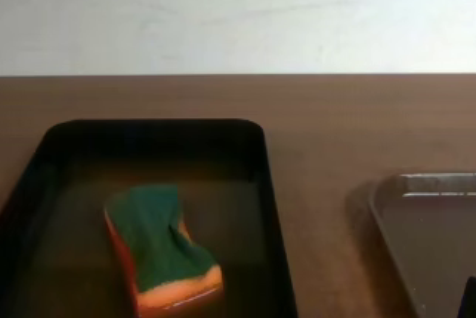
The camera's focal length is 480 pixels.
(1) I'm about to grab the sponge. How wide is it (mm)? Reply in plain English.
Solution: Around 49 millimetres, I'd say.
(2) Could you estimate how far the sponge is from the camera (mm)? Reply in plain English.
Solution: 297 millimetres.
